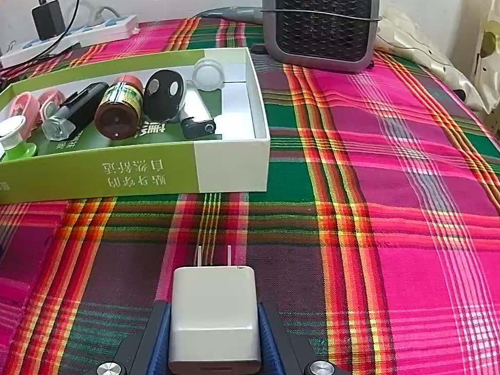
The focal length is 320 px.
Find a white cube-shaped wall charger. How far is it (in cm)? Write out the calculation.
Position in the image: (214, 315)
Edge pixels: (171, 320), (257, 320)
Span in the image = 257 - 171 = 86 px
Physical span: about 3.1 cm
Depth = focal length * physical span / span in the image = 320 * 3.1 / 86 = 11.5 cm
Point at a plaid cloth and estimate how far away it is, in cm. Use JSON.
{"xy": [399, 244], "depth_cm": 14.5}
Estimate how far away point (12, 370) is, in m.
0.12
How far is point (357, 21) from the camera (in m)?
0.23
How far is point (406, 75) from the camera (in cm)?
29.3
